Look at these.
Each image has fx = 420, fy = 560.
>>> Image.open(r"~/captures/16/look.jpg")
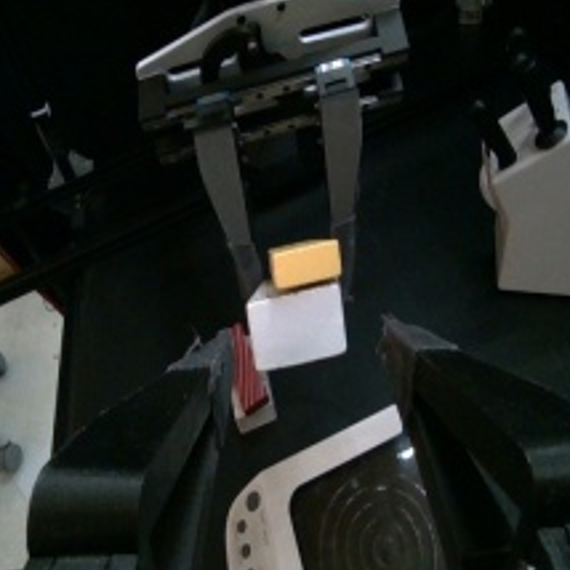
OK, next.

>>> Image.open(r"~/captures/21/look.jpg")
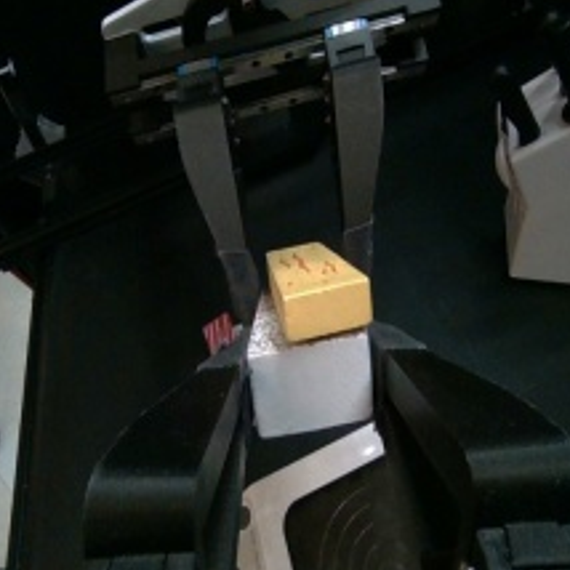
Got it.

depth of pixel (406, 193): 50.3 cm
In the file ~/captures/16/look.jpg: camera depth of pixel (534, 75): 31.0 cm
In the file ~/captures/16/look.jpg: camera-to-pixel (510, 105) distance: 63.6 cm
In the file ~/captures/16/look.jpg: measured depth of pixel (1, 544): 128.9 cm
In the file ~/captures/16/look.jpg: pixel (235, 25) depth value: 22.6 cm
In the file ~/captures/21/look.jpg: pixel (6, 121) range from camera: 70.1 cm
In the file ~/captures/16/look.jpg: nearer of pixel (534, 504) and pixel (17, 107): pixel (534, 504)
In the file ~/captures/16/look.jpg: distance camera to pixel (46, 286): 63.8 cm
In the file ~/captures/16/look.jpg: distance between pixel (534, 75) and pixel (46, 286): 65.2 cm
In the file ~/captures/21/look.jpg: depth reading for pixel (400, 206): 49.2 cm
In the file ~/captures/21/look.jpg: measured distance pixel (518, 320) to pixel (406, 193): 17.8 cm
